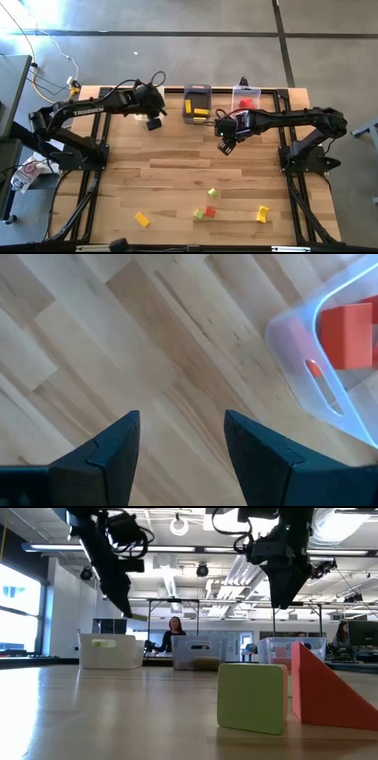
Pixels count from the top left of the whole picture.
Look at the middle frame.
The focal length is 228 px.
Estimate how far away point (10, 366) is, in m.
0.220
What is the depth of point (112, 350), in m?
0.230
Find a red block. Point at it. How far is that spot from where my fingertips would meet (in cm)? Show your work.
Where the fingertips would meet: pixel (185, 419), depth ≈ 10.9 cm
Red block: pixel (349, 326), depth ≈ 21.5 cm
Ahead = object depth - fingertip depth = 21.5 - 10.9 = 10.6 cm
Right of the fingertips ≈ 16.8 cm
Down from the fingertips ≈ -7.0 cm
Distance = sqrt(ahead^2 + right^2 + down^2) = sqrt(10.6^2 + 16.8^2 + (-7.0)^2) = 21.1 cm
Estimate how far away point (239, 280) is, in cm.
23.7
